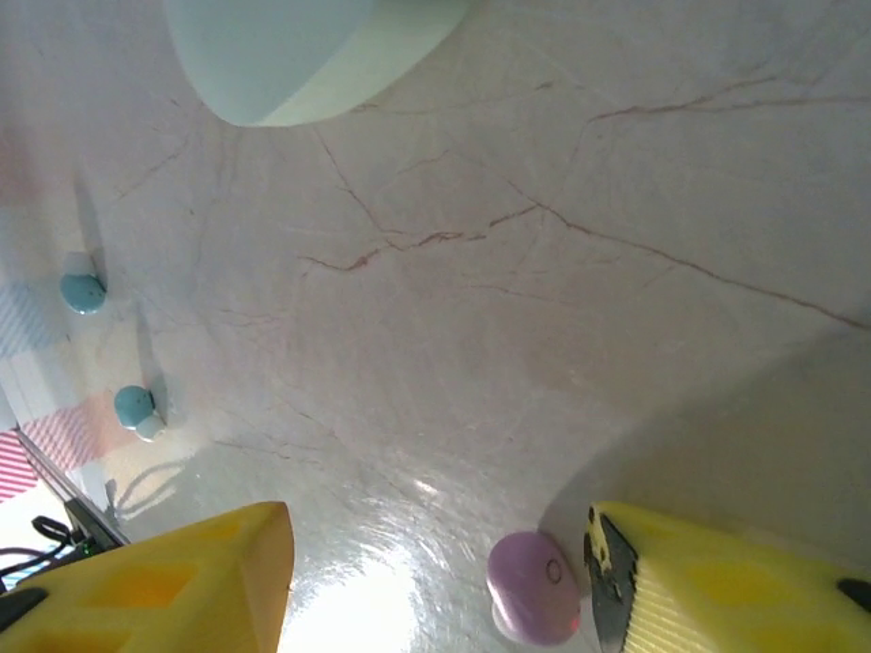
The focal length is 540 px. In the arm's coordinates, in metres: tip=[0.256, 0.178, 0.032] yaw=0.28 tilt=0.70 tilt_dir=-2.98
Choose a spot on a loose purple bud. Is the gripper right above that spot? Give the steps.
Loose purple bud: pixel (534, 606)
Where the gripper would land: (509, 467)
Offset right in the picture ≈ 0.013 m
Offset up in the picture ≈ -0.018 m
Picture right, in the arm's axes = (cos(yaw), sin(yaw)) = (cos(0.28), sin(0.28)) = (0.961, 0.276)
Picture up, in the arm's axes = (-sin(yaw), cos(yaw)) = (-0.276, 0.961)
Move = offset right × picture right + offset up × picture up = 0.013 × (0.961, 0.276) + (-0.018) × (-0.276, 0.961) = (0.017, -0.014) m
New position = tip + move = (0.256, 0.178) + (0.017, -0.014) = (0.273, 0.164) m
Length of the move = √(0.017² + (-0.014)²) = 0.022 m
Lined up (within 0.02 m)? 0.022 ≥ 0.02, so no
